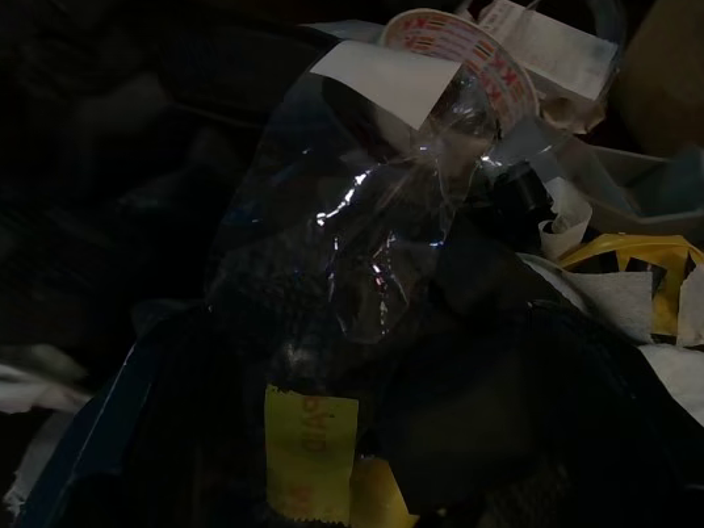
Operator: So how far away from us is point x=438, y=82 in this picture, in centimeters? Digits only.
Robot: 10.6
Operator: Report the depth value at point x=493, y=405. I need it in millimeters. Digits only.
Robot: 98
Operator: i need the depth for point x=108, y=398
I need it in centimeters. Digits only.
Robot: 7.2
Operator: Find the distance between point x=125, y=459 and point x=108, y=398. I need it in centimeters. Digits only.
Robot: 1.0
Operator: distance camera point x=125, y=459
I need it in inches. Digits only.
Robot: 2.6
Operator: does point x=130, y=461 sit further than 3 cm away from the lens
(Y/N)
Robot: Y
